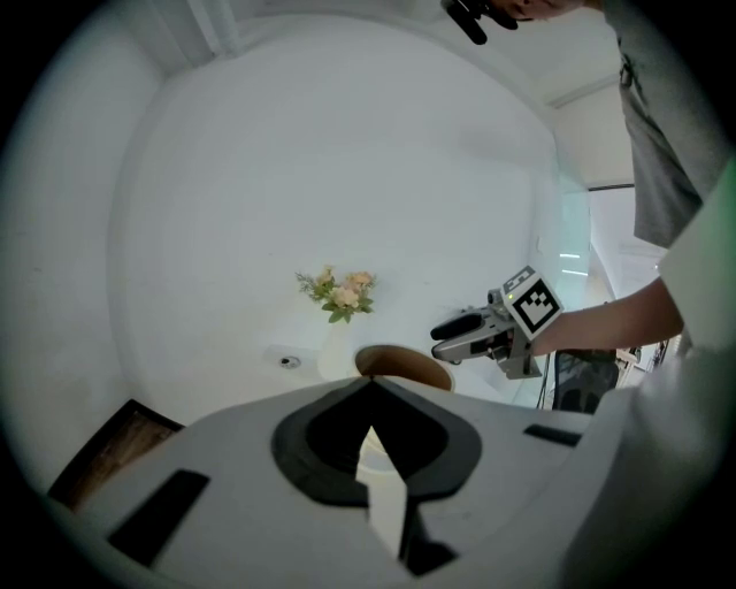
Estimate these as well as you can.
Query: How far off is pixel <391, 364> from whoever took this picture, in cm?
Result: 36.5
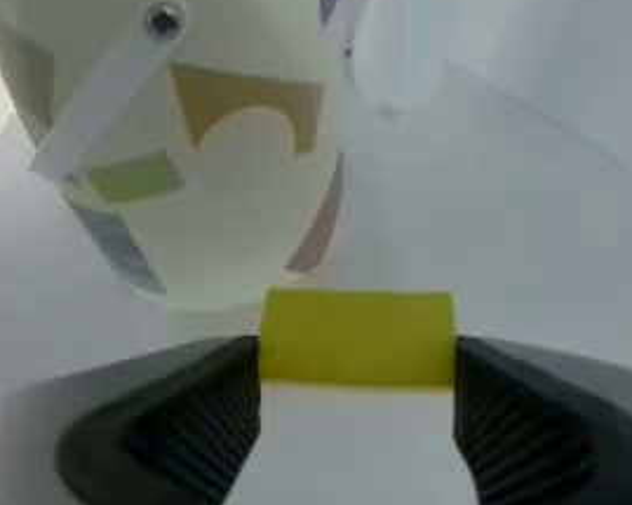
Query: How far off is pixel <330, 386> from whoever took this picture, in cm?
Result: 10.3
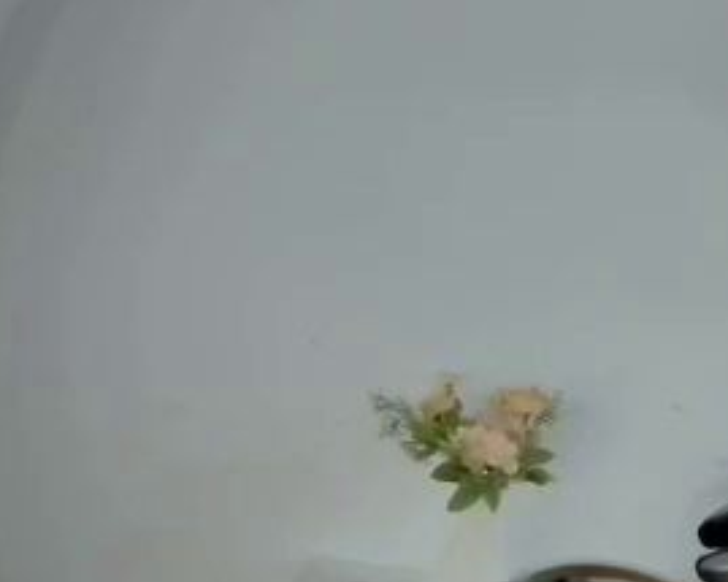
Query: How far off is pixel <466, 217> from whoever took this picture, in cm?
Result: 58.1
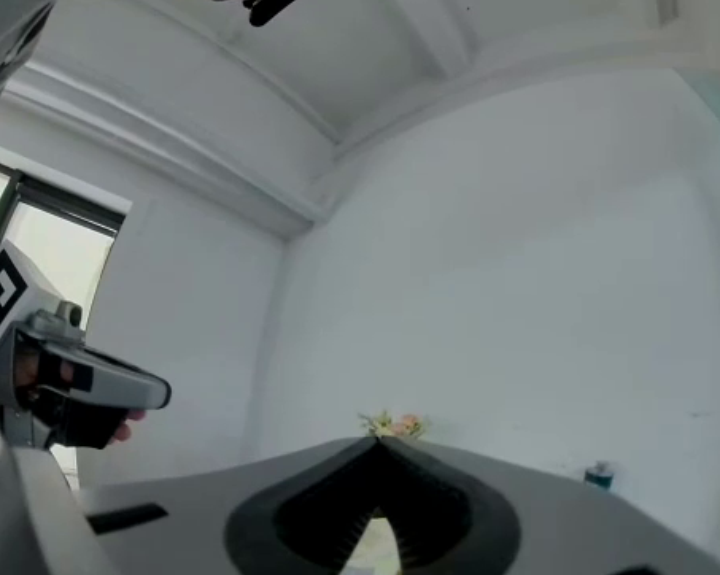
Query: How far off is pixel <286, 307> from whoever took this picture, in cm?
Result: 145.7
